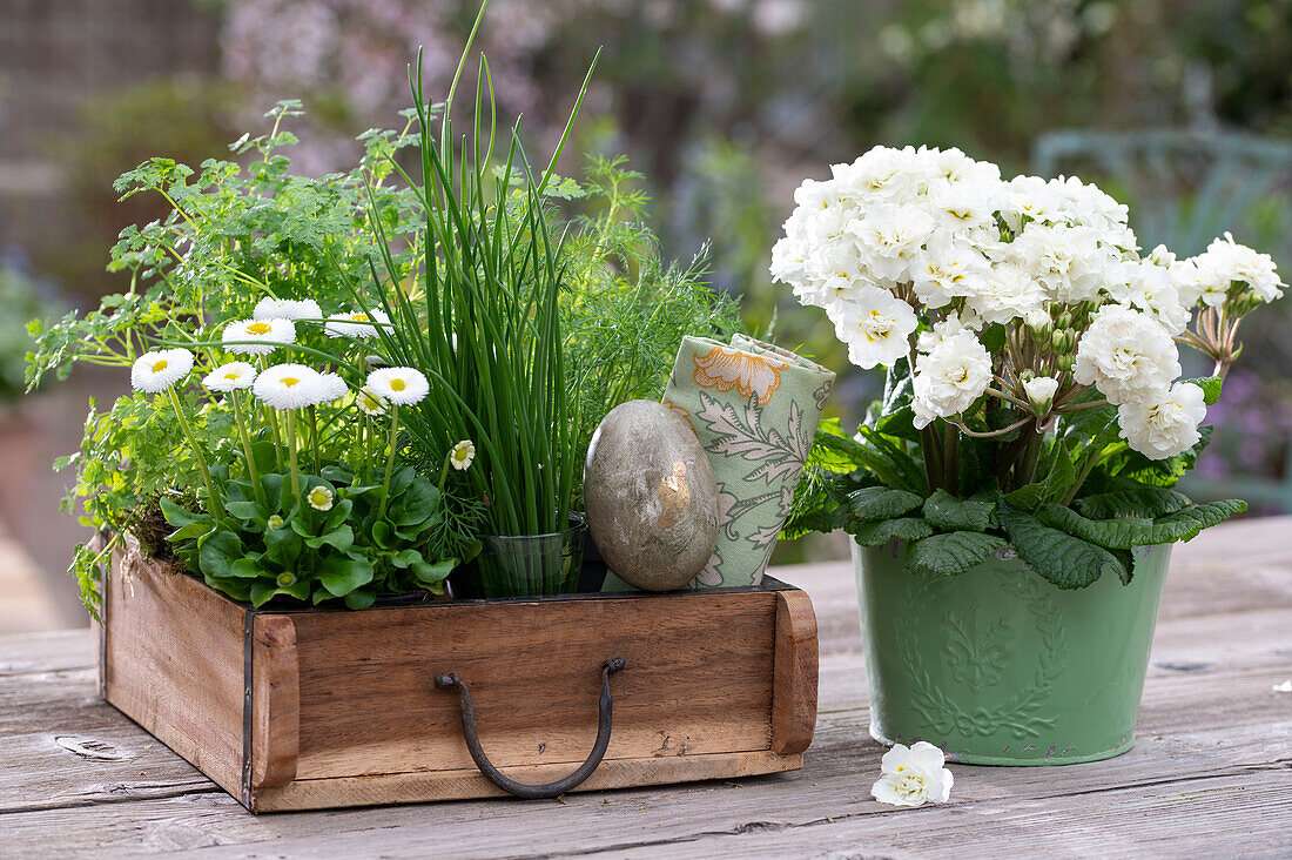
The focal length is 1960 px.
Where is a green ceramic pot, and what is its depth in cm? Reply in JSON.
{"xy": [1005, 658], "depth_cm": 96.8}
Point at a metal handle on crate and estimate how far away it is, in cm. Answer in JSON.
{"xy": [522, 786], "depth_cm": 90.3}
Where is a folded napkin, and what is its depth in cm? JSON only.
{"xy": [748, 441], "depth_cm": 93.5}
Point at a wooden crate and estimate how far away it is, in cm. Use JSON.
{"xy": [507, 659], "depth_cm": 91.3}
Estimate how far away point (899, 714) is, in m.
0.995
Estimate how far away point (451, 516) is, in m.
0.908
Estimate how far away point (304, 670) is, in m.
0.881
